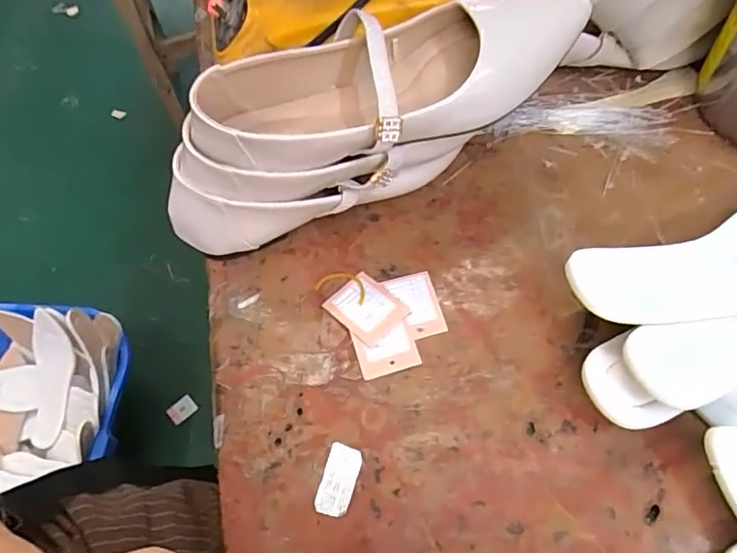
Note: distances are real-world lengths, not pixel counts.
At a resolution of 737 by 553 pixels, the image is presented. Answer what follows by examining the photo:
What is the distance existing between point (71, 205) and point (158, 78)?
0.604m

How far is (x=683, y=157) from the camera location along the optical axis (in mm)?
408

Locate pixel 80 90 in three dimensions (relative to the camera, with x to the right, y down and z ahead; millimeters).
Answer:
(-849, -550, 1656)

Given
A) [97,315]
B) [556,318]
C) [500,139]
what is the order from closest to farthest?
[556,318] → [500,139] → [97,315]

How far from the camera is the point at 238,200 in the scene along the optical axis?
13.75 inches

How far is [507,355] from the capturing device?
347 millimetres

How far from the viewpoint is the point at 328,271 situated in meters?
0.390

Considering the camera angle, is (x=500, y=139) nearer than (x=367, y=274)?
No

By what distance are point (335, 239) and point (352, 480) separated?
172mm

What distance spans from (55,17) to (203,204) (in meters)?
1.924

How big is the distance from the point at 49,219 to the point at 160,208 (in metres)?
0.361

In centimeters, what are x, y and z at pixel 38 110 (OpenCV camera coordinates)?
(-99.0, -49.9, 169.1)

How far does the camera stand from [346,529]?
306 millimetres

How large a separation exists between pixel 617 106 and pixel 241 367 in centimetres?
36.4

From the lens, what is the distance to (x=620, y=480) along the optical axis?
30.2 cm

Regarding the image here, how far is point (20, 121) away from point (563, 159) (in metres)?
1.801

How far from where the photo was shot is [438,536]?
0.299 m

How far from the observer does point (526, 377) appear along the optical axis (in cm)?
33.8

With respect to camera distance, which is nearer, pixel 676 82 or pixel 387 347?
pixel 387 347

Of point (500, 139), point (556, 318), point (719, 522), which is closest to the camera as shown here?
point (719, 522)

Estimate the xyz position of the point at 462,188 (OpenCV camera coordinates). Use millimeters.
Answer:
(75, -69, 419)

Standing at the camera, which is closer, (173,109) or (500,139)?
(500,139)

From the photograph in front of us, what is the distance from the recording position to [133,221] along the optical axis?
1.663m
